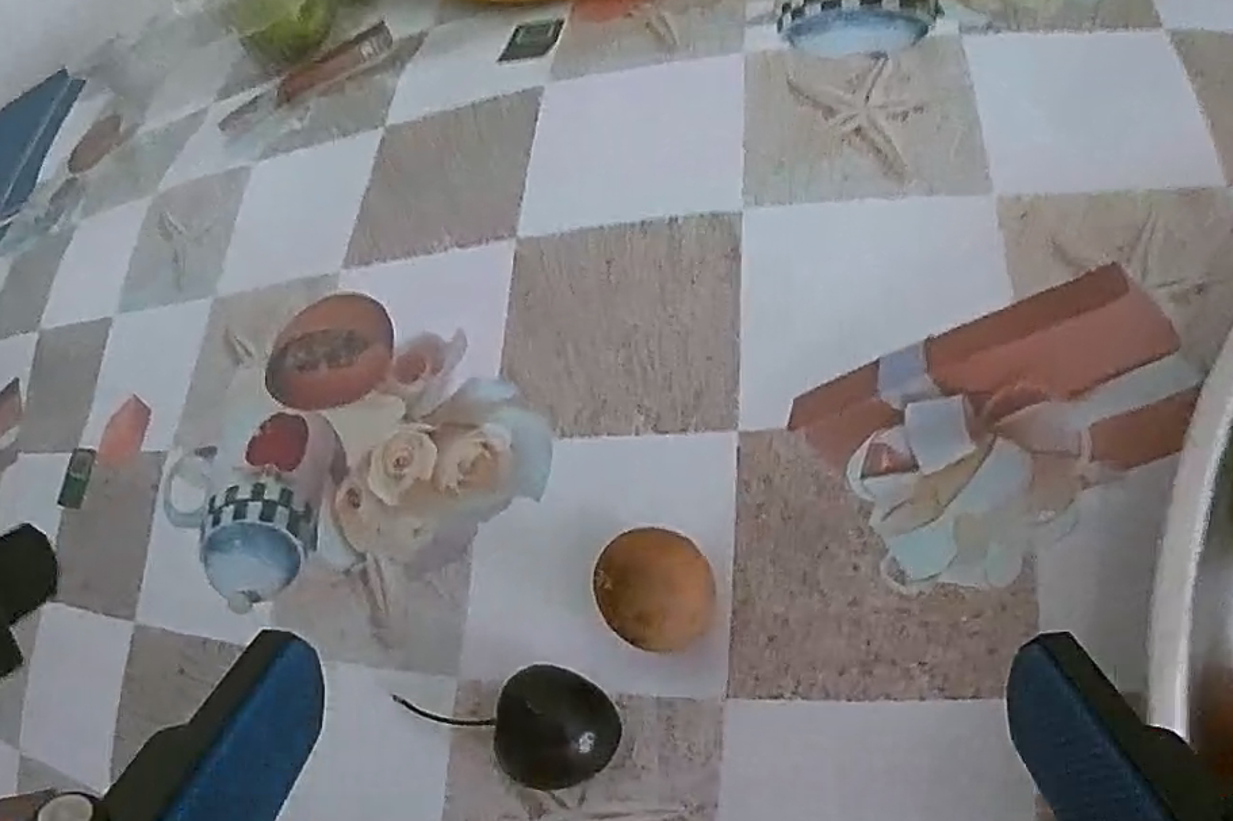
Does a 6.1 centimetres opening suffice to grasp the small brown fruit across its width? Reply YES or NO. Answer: YES
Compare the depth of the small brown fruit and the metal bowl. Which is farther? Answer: The small brown fruit
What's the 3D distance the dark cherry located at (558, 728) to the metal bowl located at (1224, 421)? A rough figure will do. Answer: 14 centimetres
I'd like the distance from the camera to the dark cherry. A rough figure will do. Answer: 16 centimetres
